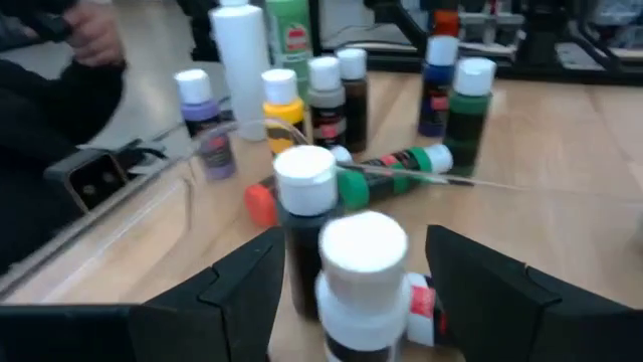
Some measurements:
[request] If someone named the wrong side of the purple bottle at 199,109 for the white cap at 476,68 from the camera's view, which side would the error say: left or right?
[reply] Left
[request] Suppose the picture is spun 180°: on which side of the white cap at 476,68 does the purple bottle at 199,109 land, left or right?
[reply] Right
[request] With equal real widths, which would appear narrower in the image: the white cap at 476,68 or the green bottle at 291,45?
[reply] The green bottle
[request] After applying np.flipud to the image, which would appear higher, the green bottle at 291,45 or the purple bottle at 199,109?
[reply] The purple bottle
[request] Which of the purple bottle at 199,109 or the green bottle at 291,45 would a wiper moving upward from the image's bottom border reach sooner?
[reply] The purple bottle
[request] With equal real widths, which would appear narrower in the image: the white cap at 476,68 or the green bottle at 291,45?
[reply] The green bottle
